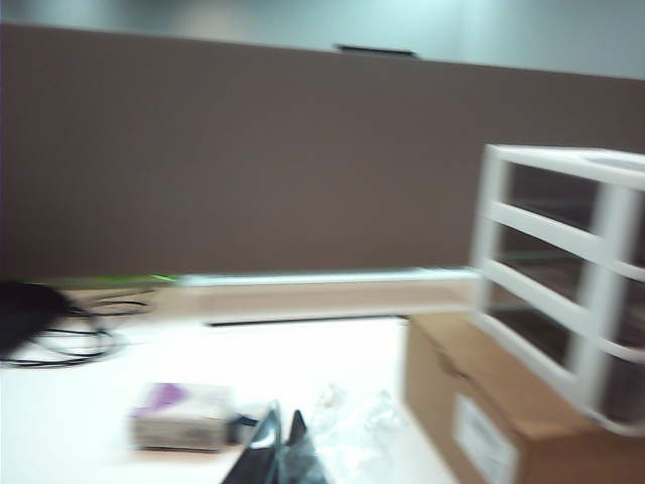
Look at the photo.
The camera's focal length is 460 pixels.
Input: Work out how far pixel column 182, row 256 is from pixel column 493, row 169. Answer in centimetres.
Output: around 48.0 centimetres
Input: What distance is pixel column 182, row 256 from the camera at? Answer in centimetres.
Output: around 68.7 centimetres
Input: Can you tell how far pixel column 23, row 166 is from the camera? Answer in centimetres.
Output: around 60.4 centimetres
